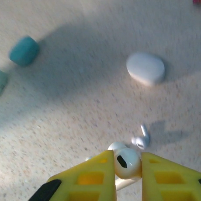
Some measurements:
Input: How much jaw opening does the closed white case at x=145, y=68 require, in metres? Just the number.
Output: 0.045
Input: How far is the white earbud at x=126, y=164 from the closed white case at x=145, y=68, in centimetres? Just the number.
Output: 18.2
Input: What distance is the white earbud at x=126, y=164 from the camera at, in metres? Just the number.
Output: 0.084
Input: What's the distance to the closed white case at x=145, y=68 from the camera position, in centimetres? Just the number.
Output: 24.7
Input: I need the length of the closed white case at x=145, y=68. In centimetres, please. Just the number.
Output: 6.3
